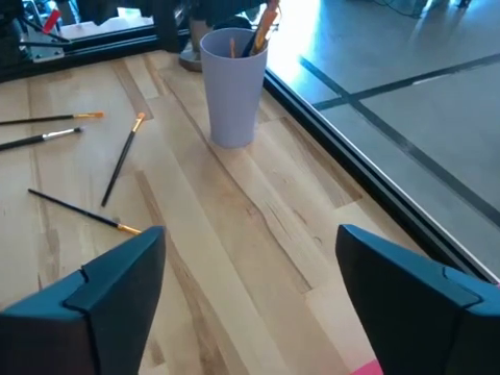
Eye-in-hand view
Up or down in the image to point at the thin orange-tipped brush near (259,25)?
up
Up or down in the image to point at the lilac plastic cup near (233,88)?
up
What is the distance between the camera and the thin orange-tipped brush near (259,25)? Report lengths in cm. Roughly is fine. Digits only.
34
